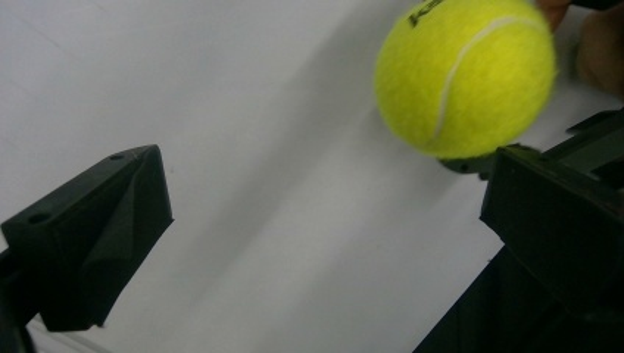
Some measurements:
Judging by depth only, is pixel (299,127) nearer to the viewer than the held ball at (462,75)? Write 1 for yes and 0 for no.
0
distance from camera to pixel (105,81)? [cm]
It's roughly 17.7 centimetres from the lens.
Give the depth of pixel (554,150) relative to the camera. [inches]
It's about 5.3 inches away.
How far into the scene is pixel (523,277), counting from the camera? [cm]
Approximately 22.1 centimetres.
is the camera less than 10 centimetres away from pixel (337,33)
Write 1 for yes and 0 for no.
0
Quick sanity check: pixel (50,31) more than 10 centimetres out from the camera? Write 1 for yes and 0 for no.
1
